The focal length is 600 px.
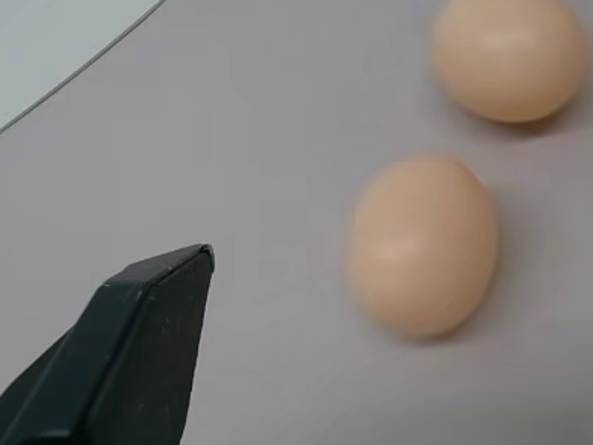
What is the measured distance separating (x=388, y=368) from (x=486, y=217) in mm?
48

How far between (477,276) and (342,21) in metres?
0.138

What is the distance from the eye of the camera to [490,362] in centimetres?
14.6

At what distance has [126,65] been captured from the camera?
0.292 metres

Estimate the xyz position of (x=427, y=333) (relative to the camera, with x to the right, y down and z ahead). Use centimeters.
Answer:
(3.3, 2.8, 14.6)

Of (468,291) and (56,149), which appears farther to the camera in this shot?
(56,149)

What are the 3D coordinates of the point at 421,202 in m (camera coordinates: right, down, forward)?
(0.032, -0.005, 0.150)

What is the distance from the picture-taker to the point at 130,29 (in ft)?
1.008

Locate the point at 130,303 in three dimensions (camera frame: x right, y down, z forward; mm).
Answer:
(-20, 10, 74)

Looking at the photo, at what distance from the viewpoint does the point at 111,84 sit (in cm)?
28.8

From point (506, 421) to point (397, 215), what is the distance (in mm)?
56

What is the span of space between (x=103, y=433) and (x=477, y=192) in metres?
0.114

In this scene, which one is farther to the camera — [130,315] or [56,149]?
[56,149]

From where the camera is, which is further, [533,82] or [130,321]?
[533,82]

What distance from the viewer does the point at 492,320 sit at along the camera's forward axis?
15.3 centimetres

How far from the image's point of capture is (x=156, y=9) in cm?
30.7

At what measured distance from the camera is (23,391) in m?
0.066

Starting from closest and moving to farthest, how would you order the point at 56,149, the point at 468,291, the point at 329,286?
1. the point at 468,291
2. the point at 329,286
3. the point at 56,149

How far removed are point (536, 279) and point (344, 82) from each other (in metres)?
0.106

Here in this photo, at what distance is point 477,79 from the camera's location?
0.531ft

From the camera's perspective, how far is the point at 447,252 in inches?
5.70

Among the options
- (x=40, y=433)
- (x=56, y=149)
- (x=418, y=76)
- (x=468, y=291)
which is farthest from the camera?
(x=56, y=149)

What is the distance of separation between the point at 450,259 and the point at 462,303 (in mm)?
12
